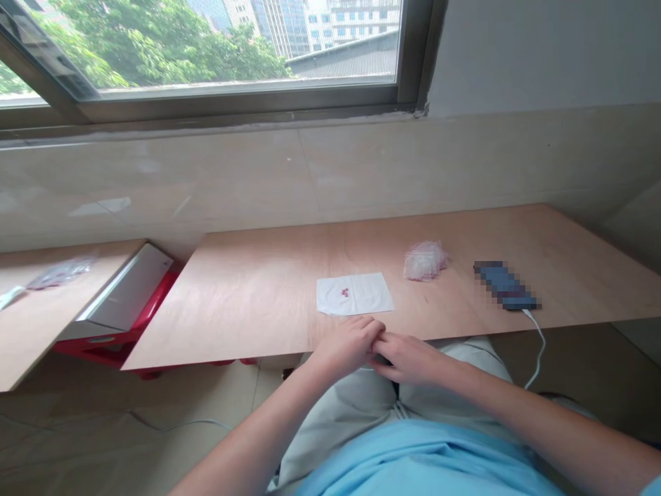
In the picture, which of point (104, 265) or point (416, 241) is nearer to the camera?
point (416, 241)

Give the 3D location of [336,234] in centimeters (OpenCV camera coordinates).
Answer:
(2.4, -5.5, 72.8)

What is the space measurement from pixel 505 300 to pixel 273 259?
606 mm

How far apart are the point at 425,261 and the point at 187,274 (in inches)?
25.85

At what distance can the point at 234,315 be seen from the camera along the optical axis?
0.548m

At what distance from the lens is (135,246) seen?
32.95 inches

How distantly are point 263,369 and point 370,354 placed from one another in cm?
85.5

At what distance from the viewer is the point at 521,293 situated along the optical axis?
455mm

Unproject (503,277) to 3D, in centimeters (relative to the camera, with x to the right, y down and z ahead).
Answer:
(42.4, 9.5, 49.9)

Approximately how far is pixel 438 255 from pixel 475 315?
0.203 m

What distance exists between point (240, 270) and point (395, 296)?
433mm

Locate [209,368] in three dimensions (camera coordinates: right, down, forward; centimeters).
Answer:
(-51.8, 69.2, 103.5)

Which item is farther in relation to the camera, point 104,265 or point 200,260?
point 104,265

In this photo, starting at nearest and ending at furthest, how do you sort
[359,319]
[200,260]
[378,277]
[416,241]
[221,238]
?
1. [359,319]
2. [378,277]
3. [416,241]
4. [200,260]
5. [221,238]

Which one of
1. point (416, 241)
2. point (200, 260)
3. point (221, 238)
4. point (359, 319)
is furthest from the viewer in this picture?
point (221, 238)

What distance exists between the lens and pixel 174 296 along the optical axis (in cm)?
62.1

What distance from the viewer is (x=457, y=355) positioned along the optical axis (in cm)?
40.6

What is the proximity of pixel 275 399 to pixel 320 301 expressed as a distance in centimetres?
25.8

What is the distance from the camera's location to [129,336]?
753mm

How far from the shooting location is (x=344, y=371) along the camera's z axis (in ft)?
1.080

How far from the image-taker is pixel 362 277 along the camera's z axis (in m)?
0.577

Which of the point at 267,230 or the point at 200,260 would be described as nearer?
the point at 200,260

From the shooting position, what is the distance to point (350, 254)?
2.137ft
